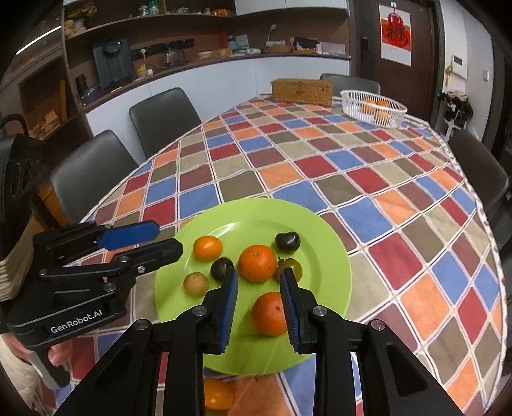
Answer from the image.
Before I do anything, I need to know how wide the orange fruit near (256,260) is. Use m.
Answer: 0.040 metres
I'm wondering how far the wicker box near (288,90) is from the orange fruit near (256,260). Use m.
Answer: 0.764 metres
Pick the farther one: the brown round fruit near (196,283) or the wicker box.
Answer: the wicker box
